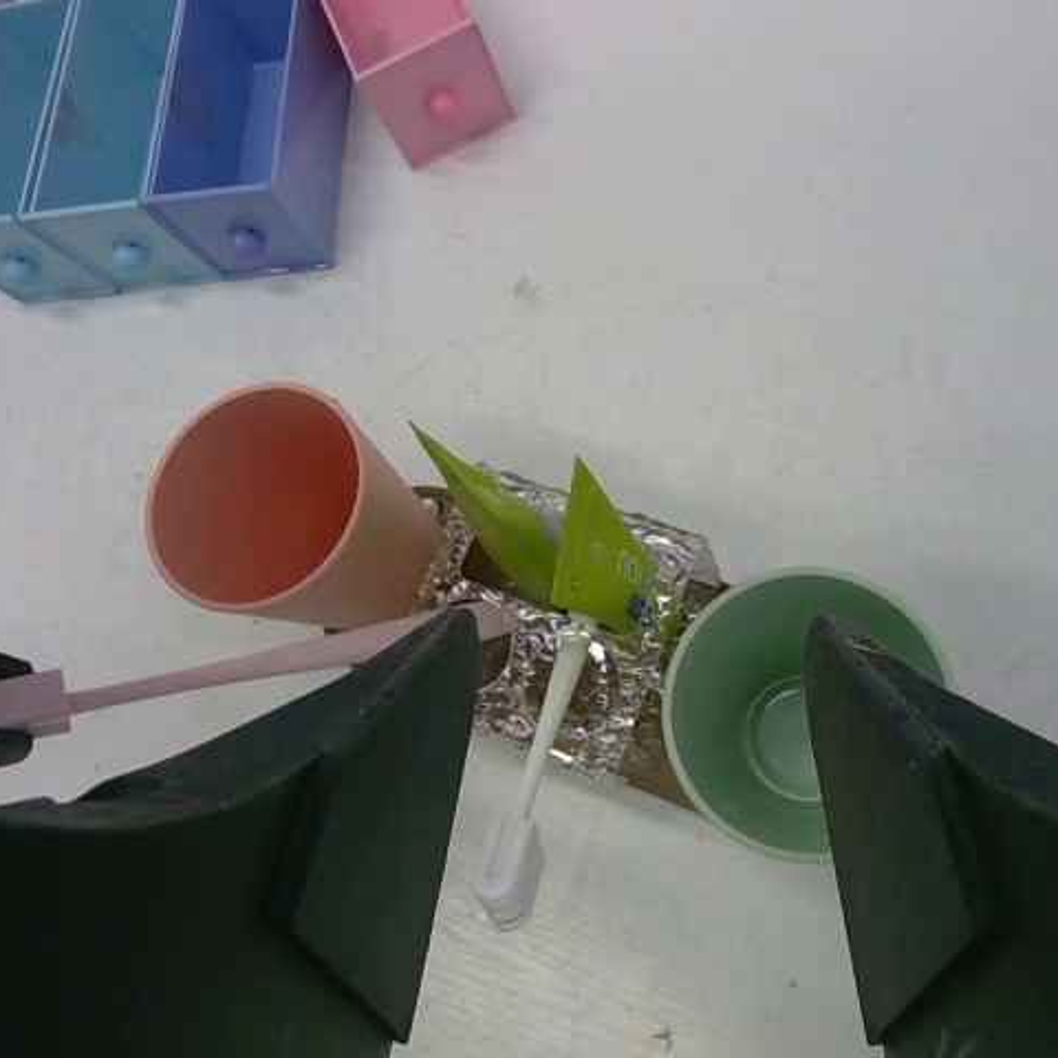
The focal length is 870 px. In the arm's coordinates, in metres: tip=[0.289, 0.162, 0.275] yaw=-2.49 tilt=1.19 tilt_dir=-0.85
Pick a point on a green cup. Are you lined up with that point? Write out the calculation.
Green cup: pixel (735, 695)
Where the gripper would land if lowered vertically: (739, 740)
Gap right in the image ≈ 0.000 m
Gap up in the image ≈ 0.016 m
Image right, in the arm's axes = (cos(yaw), sin(yaw)) = (cos(-2.49), sin(-2.49)) = (-0.795, -0.606)
Image up, in the arm's axes = (-sin(yaw), cos(yaw)) = (0.606, -0.795)
Move = gap right · image right + gap up · image up = 0.000 · (-0.795, -0.606) + 0.016 · (0.606, -0.795) = (0.010, -0.013) m
Goal = tip + move = (0.289, 0.162) + (0.010, -0.013) = (0.299, 0.149) m
Distance to move = √(0.010² + (-0.013)²) = 0.016 m
Lined up (within 0.02 m)? 0.016 < 0.02, so yes
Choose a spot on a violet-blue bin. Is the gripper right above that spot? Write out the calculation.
Violet-blue bin: pixel (278, 144)
Where the gripper would land if lowered vertically: (739, 740)
Gap right in the image ≈ -0.240 m
Gap up in the image ≈ 0.317 m
Image right, in the arm's axes = (cos(yaw), sin(yaw)) = (cos(-2.49), sin(-2.49)) = (-0.795, -0.606)
Image up, in the arm's axes = (-sin(yaw), cos(yaw)) = (0.606, -0.795)
Move = gap right · image right + gap up · image up = -0.240 · (-0.795, -0.606) + 0.317 · (0.606, -0.795) = (0.383, -0.107) m
Goal = tip + move = (0.289, 0.162) + (0.383, -0.107) = (0.672, 0.055) m
Distance to move = √(0.383² + (-0.107)²) = 0.398 m
Lined up (within 0.02 m)? 0.398 ≥ 0.02, so no
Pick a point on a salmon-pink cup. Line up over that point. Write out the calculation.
Salmon-pink cup: pixel (278, 516)
Where the gripper would land if lowered vertically: (739, 740)
Gap right in the image ≈ -0.195 m
Gap up in the image ≈ 0.094 m
Image right, in the arm's axes = (cos(yaw), sin(yaw)) = (cos(-2.49), sin(-2.49)) = (-0.795, -0.606)
Image up, in the arm's axes = (-sin(yaw), cos(yaw)) = (0.606, -0.795)
Move = gap right · image right + gap up · image up = -0.195 · (-0.795, -0.606) + 0.094 · (0.606, -0.795) = (0.212, 0.043) m
Goal = tip + move = (0.289, 0.162) + (0.212, 0.043) = (0.501, 0.205) m
Distance to move = √(0.212² + 0.043²) = 0.216 m
Lined up to begin with (within 0.02 m)? 0.216 ≥ 0.02, so no
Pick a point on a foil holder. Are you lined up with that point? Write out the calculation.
Foil holder: pixel (611, 732)
Where the gripper would land if lowered vertically: (739, 740)
Gap right in the image ≈ -0.041 m
Gap up in the image ≈ -0.001 m
Image right, in the arm's axes = (cos(yaw), sin(yaw)) = (cos(-2.49), sin(-2.49)) = (-0.795, -0.606)
Image up, in the arm's axes = (-sin(yaw), cos(yaw)) = (0.606, -0.795)
Move = gap right · image right + gap up · image up = -0.041 · (-0.795, -0.606) + (-0.001) · (0.606, -0.795) = (0.032, 0.026) m
Goal = tip + move = (0.289, 0.162) + (0.032, 0.026) = (0.321, 0.188) m
Distance to move = √(0.032² + 0.026²) = 0.041 m
Lined up (within 0.02 m)? 0.041 ≥ 0.02, so no
